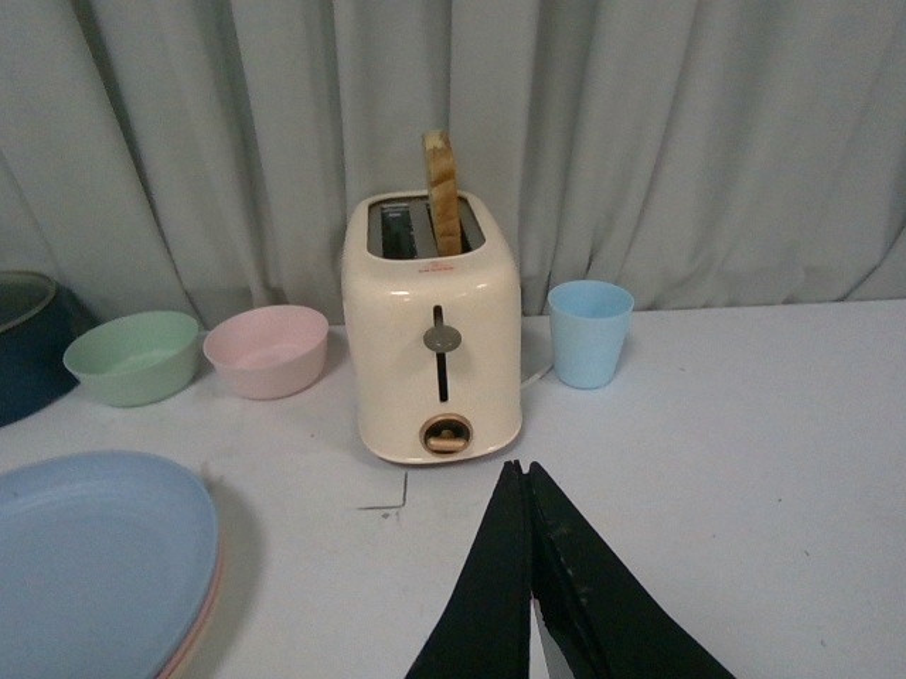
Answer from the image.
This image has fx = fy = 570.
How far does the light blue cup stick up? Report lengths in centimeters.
8.0

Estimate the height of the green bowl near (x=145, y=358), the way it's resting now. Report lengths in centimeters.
4.2

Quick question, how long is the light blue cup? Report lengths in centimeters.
10.8

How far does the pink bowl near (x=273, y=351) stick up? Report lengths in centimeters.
4.2

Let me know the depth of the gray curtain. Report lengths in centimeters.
50.5

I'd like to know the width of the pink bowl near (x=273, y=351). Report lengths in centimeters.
11.4

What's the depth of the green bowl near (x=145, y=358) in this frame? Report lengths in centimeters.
59.2

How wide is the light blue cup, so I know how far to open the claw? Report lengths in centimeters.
6.6

